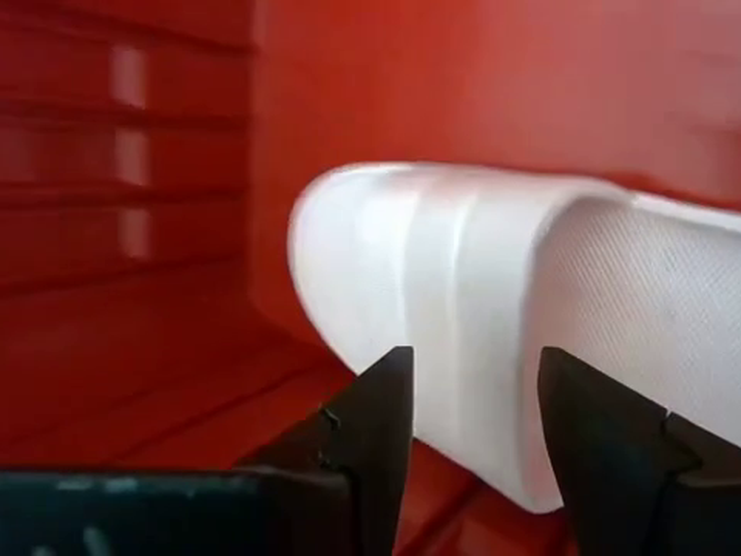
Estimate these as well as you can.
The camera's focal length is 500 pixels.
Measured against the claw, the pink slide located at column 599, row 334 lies right.
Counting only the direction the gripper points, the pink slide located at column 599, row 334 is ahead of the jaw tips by 5.3 centimeters.
